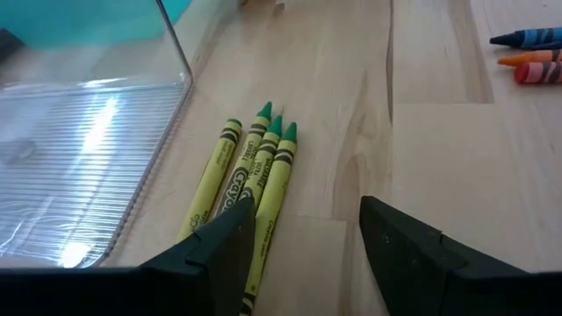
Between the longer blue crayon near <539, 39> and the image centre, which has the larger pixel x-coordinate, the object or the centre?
the object
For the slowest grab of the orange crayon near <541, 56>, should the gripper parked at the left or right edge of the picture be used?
left
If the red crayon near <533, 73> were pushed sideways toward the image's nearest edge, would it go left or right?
right
